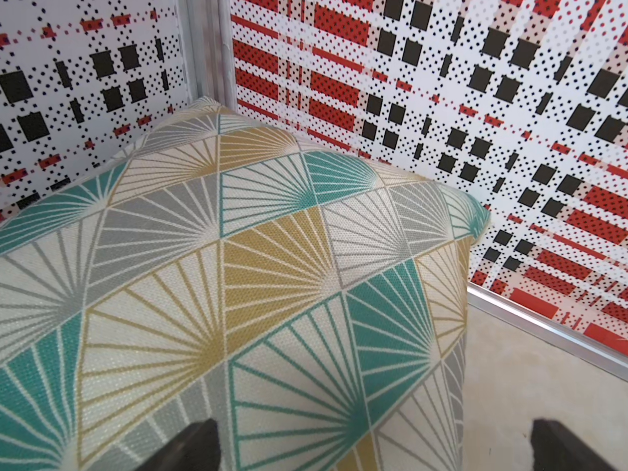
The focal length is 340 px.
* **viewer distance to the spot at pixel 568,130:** 32 centimetres
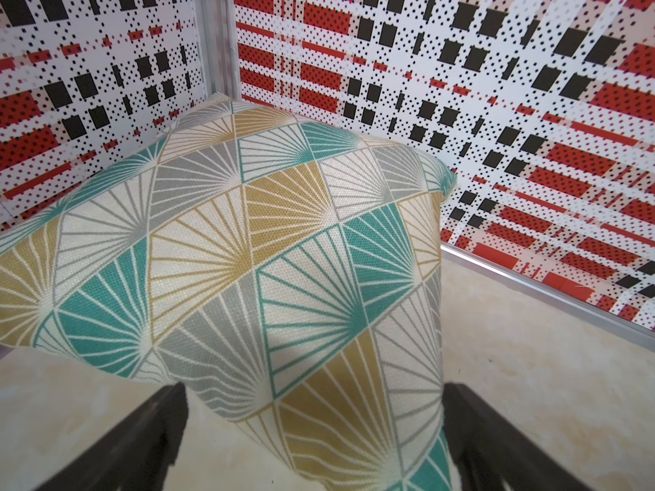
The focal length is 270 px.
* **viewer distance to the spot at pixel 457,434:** 9 centimetres
